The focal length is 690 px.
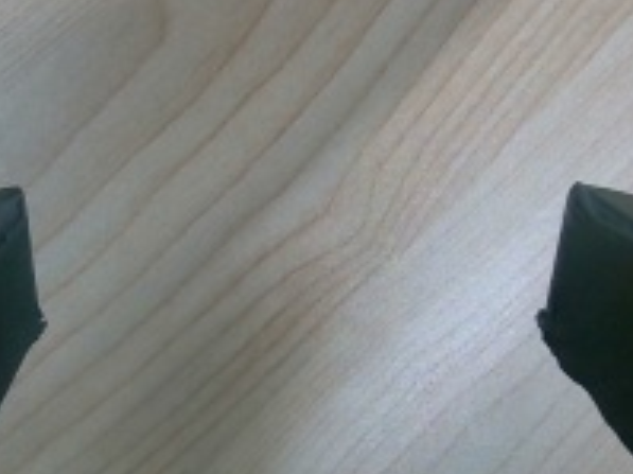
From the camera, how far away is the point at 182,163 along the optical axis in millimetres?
152

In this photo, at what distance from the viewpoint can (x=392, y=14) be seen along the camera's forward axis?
168 mm

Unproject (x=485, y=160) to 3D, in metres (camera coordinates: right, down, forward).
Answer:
(0.039, -0.018, 0.167)

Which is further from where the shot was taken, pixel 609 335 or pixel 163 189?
pixel 163 189

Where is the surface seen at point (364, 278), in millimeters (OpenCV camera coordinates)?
(10, 9, 156)

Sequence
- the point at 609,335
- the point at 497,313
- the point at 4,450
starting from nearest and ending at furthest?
the point at 609,335
the point at 4,450
the point at 497,313

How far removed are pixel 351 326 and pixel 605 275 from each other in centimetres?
7.0

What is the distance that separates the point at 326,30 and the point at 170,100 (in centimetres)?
4.1

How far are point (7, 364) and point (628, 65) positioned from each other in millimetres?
160

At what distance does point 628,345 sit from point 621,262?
0.010 meters

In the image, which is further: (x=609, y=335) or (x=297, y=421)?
(x=297, y=421)

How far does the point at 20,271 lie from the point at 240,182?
2.69 inches

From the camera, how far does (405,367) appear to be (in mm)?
155

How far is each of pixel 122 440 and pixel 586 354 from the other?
0.302 ft

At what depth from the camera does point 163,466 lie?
141 millimetres

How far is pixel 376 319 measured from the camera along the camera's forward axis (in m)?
0.156

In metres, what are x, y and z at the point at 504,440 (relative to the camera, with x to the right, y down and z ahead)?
(0.041, 0.045, 0.157)

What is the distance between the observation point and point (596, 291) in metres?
0.095

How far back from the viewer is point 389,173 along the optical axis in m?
0.162

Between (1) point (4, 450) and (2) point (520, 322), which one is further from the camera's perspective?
(2) point (520, 322)

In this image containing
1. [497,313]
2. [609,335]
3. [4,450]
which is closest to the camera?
[609,335]

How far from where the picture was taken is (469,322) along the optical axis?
160 mm

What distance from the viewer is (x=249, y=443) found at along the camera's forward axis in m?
0.146
